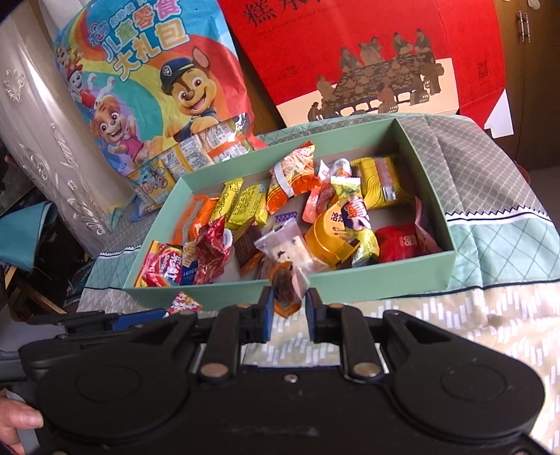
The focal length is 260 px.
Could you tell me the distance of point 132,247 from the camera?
1.484ft

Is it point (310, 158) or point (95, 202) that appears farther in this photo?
point (95, 202)

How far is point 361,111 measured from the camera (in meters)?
0.447

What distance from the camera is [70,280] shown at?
2.920ft

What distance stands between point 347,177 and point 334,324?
0.249m

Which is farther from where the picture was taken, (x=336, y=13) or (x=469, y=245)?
(x=336, y=13)

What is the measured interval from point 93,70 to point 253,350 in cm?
57.4

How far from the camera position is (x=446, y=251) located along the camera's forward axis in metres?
0.191

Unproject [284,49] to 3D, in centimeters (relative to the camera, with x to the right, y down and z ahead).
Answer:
(-0.9, -31.0, 36.7)

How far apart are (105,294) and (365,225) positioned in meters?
0.469

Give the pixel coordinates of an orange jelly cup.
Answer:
(285, 285)

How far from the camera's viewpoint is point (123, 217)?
0.579 metres

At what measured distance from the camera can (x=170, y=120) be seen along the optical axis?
1.359 ft

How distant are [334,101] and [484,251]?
36.5cm

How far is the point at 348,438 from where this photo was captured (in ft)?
0.117

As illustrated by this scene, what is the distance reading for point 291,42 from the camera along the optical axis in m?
0.357

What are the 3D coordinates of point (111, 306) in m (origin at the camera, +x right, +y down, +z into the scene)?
(-0.316, 0.134, 0.370)

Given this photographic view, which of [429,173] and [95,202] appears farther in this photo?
[95,202]
